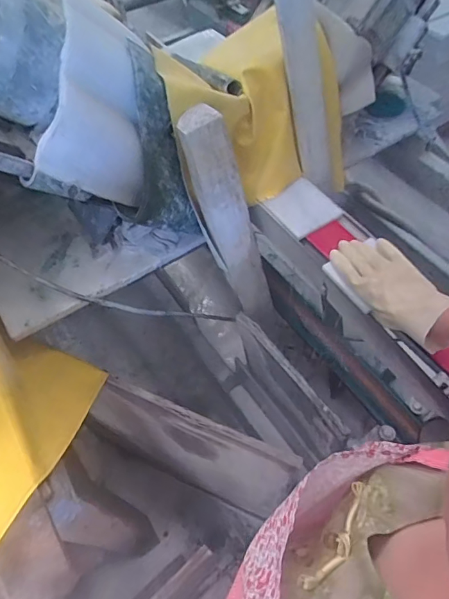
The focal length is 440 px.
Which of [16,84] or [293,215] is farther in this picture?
[293,215]

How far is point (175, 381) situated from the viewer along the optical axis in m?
1.413

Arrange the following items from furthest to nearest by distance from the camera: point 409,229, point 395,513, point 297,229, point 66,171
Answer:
point 409,229 → point 297,229 → point 66,171 → point 395,513

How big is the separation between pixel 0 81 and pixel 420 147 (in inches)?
45.00

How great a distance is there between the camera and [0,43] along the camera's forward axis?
487 mm

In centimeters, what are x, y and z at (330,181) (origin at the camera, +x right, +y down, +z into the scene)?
(21.5, -23.9, 89.9)

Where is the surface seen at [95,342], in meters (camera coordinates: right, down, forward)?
(-0.441, 0.146, 1.513)

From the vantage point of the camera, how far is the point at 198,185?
69.4 cm

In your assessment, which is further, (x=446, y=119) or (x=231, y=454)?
(x=446, y=119)

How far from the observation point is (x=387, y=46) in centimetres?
82.1

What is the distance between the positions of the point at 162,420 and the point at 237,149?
0.501 m

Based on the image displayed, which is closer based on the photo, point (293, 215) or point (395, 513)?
point (395, 513)

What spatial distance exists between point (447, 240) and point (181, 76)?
1346 mm

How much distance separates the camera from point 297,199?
31.76 inches

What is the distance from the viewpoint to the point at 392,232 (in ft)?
5.375

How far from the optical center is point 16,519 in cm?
50.5

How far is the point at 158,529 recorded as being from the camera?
1193 mm

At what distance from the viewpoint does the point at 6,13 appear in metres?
0.486

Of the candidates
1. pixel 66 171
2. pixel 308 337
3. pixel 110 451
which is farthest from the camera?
pixel 110 451

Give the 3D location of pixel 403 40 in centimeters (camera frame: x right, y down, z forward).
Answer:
(33.4, -48.6, 83.0)

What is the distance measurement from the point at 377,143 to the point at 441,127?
1.469 metres

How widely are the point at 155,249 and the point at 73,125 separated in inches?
12.23

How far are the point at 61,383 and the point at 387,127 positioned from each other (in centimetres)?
88.5
